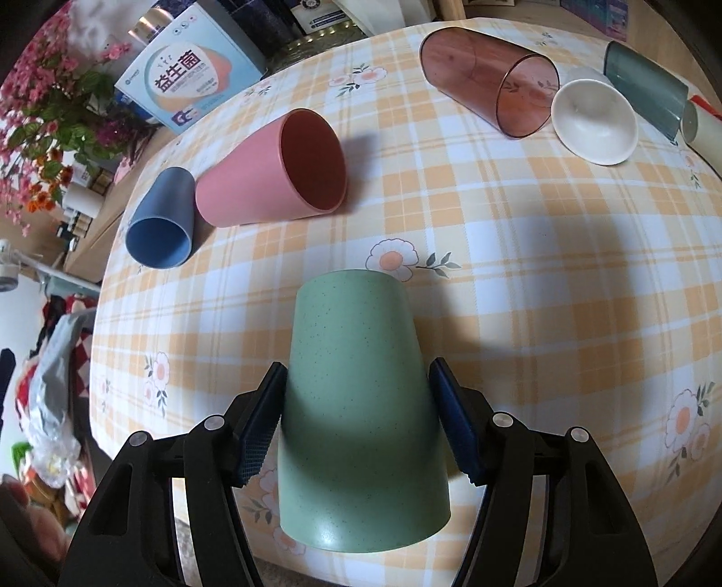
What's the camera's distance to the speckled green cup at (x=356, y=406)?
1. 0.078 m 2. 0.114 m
1
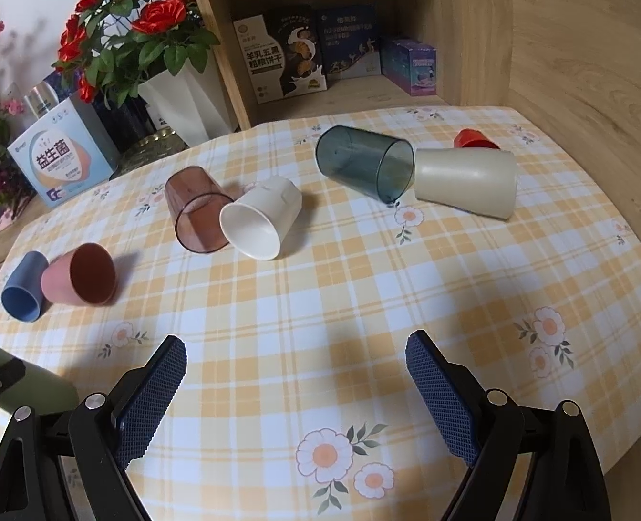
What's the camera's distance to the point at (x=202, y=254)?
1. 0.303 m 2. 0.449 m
1
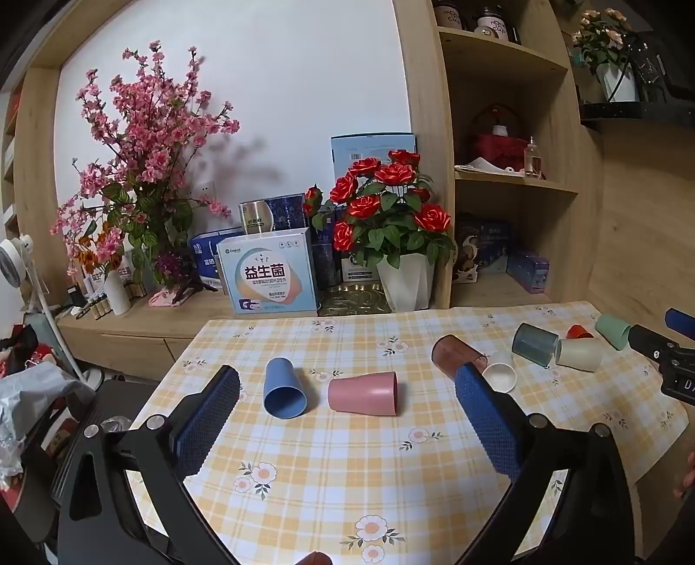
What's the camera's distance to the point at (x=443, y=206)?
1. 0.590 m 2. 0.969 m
1
